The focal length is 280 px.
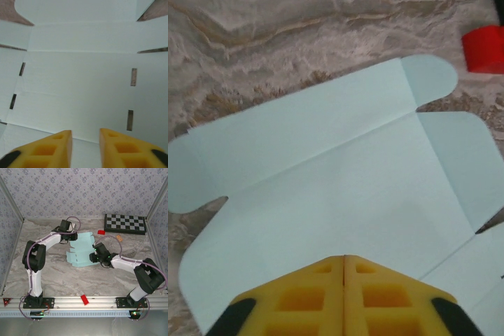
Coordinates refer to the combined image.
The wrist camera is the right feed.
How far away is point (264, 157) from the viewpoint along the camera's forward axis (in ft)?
0.528

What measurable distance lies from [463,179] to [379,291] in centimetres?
16.3

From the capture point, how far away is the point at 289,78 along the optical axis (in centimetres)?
17.4

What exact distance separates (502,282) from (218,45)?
255 millimetres

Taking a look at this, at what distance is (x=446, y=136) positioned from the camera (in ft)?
0.683

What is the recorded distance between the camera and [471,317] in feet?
0.623

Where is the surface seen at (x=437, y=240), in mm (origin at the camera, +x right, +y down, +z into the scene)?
(71, 51, 191)

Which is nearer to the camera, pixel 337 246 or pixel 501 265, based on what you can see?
pixel 337 246

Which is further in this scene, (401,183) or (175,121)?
(401,183)

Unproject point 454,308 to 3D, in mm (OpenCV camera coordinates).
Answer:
(26, 30, 58)

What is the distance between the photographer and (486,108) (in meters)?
0.227

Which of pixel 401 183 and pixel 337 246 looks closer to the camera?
pixel 337 246

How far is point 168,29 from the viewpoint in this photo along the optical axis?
155 mm

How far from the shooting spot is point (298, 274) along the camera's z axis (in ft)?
0.248

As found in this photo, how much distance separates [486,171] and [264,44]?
0.189m

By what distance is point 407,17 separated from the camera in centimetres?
21.4

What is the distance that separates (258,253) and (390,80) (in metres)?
0.145
